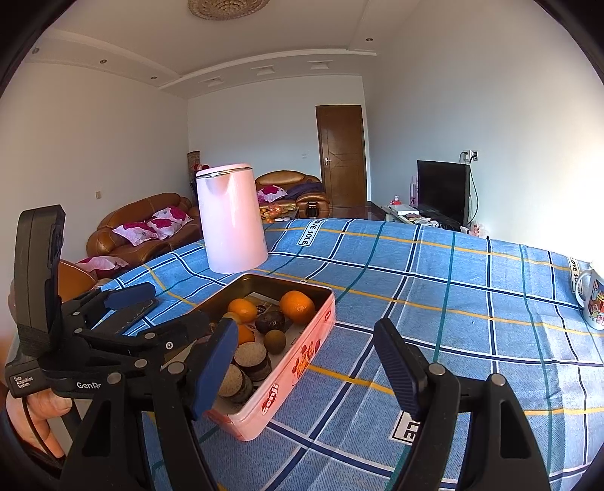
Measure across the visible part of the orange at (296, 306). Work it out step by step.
Real span: about 3.4 cm
Edges: (289, 317), (306, 295)
Apparent span = sqrt((306 - 289)^2 + (317 - 295)^2) = 28 px
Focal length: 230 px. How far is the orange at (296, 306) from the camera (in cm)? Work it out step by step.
Distance from the camera = focal length * real span / apparent span = 230 * 3.4 / 28 = 27.9 cm
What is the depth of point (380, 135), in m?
3.23
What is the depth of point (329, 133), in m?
3.91
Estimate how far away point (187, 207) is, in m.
3.26
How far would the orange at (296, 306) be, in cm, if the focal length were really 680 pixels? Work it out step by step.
Distance from the camera = focal length * real span / apparent span = 680 * 3.4 / 28 = 82.6 cm
